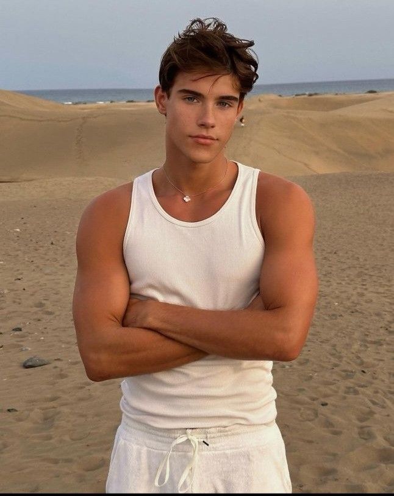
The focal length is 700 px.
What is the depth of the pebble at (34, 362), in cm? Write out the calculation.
Edge pixels: (21, 366), (49, 361)
True span ≈ 25.7 cm
Apparent span = sqrt((49 - 21)^2 + (366 - 361)^2) = 28 px
Distance from the camera = focal length * true span / apparent span = 700 * 25.7 / 28 = 642.5 cm
